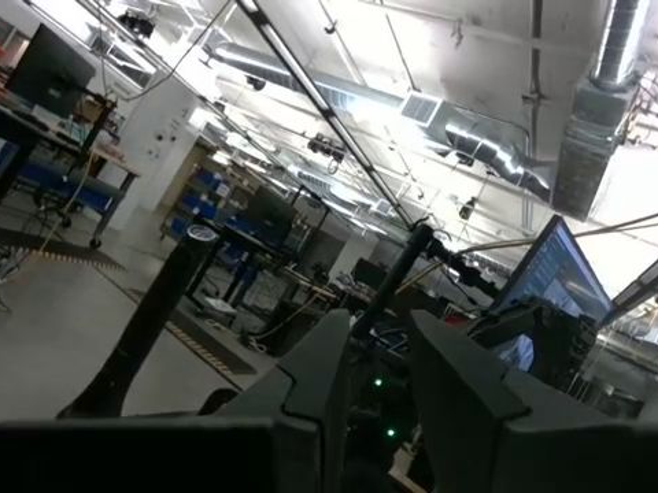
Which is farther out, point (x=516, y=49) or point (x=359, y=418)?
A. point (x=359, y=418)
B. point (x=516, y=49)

B. point (x=516, y=49)

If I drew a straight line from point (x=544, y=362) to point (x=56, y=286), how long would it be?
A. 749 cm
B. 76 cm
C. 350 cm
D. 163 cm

C. 350 cm

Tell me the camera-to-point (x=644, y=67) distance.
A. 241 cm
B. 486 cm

A. 241 cm

